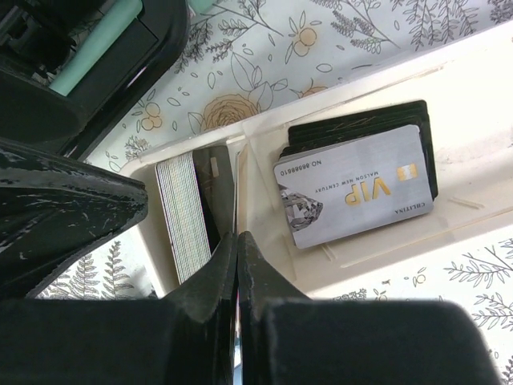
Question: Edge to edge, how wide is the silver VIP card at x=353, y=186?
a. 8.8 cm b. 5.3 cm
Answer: b.

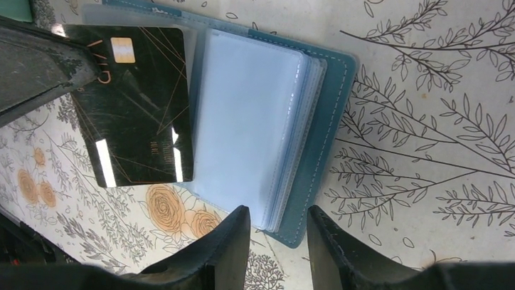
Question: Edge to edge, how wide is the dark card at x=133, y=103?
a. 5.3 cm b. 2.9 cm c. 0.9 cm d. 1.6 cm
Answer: a.

